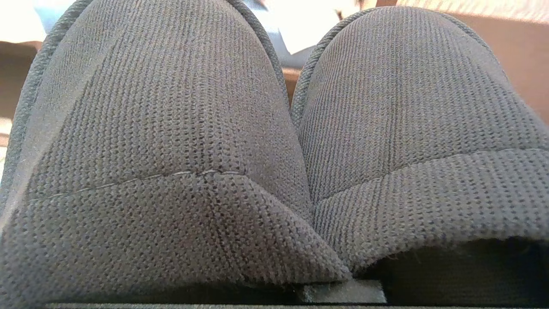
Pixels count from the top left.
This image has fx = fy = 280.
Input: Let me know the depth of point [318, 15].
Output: Estimated at 60.8 cm.
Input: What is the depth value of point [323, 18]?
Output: It's about 60.7 cm away.
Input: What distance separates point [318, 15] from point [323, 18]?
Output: Estimated: 1.3 cm.
